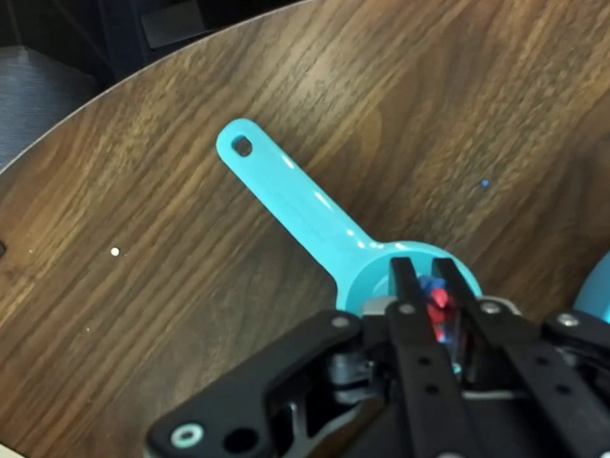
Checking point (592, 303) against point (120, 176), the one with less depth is point (592, 303).
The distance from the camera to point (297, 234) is 21 centimeters.
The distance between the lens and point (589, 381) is 11 centimeters.
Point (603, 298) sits 17 centimeters from the camera.
